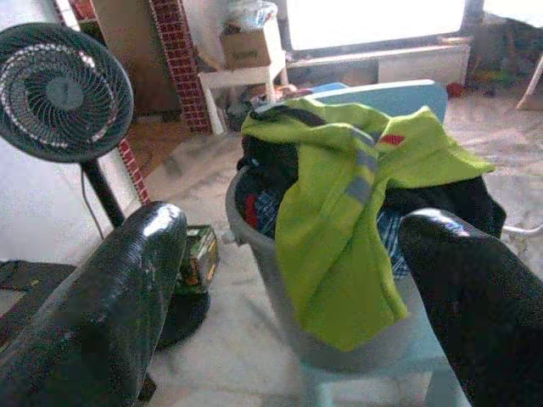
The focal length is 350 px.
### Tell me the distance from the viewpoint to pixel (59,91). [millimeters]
692 mm

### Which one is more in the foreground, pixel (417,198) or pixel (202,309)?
pixel (417,198)

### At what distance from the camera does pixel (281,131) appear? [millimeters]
458 mm

